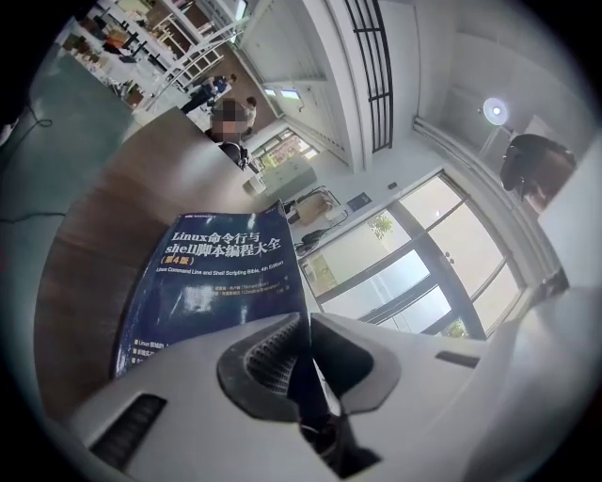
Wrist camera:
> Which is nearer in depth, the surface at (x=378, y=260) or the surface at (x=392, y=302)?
The surface at (x=392, y=302) is closer to the camera.
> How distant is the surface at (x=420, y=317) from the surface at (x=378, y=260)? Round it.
My estimate is 1.3 meters.
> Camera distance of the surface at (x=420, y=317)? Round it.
Around 1.9 meters.
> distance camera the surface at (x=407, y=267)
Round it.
Somewhere near 2.3 meters.
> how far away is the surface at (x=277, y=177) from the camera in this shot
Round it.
Roughly 3.3 meters.
